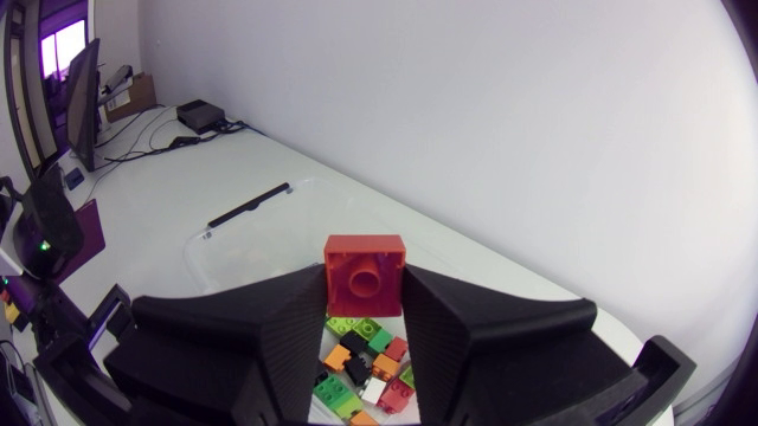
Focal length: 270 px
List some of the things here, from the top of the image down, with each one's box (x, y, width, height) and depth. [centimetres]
- clear plastic lid: [185, 179, 207, 114], 32.7 cm
- green toy brick: [326, 317, 32, 20], 33.4 cm
- green toy brick: [353, 318, 28, 24], 33.9 cm
- green toy brick: [368, 329, 25, 25], 30.7 cm
- black toy brick: [340, 330, 27, 27], 30.9 cm
- orange toy brick: [323, 344, 28, 29], 28.6 cm
- orange toy brick: [372, 354, 27, 27], 28.3 cm
- black toy brick: [345, 356, 26, 31], 27.7 cm
- green toy brick: [314, 374, 40, 37], 23.9 cm
- white toy brick: [361, 376, 26, 29], 26.1 cm
- green toy brick: [333, 394, 29, 25], 23.8 cm

